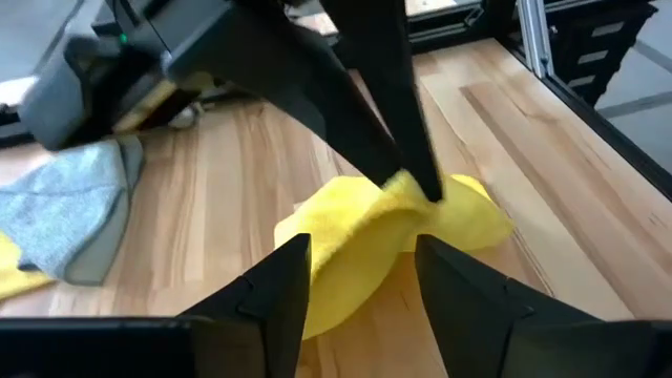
the yellow towel at <19, 281> side relative to gripper (left/right): left
the grey towel at <64, 205> L-R distance from jaws (millimeters; use signs: + is right): -284
Image-frame vertical shift to point the gripper at the yellow towel at <19, 281>: down
fingertip plane to the yellow towel at <19, 281> (millimeters): 157
